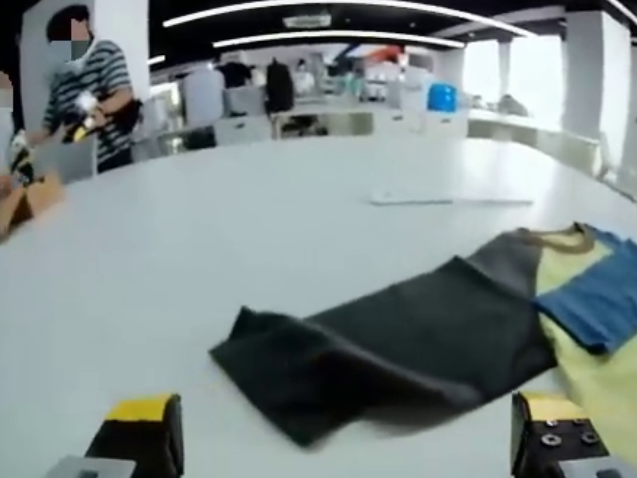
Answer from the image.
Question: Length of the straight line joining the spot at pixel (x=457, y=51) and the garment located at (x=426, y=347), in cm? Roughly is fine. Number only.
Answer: 688

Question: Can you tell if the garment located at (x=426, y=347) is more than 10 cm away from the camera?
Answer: yes

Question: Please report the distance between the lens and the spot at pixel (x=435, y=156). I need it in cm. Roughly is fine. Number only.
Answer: 72

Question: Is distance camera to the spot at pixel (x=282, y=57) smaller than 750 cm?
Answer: yes

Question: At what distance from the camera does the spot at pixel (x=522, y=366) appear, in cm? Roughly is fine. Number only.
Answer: 16

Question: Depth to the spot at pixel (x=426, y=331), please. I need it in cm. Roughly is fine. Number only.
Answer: 21

